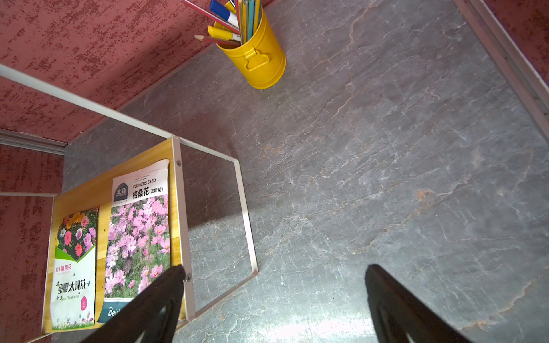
Query: Shift the hand to face the yellow metal pencil cup @ (258, 57): how much over and up or down? Use a full sentence.
Result: The in-plane displacement between the gripper axis and the yellow metal pencil cup @ (258, 57) amounts to 0.02 m left and 0.10 m up.
Query: how far ahead along the gripper direction is the yellow metal pencil cup @ (258, 57)
Use a full sentence.
Result: Projected onto the approach axis, the distance from the fingertips to the yellow metal pencil cup @ (258, 57) comes to 0.30 m.
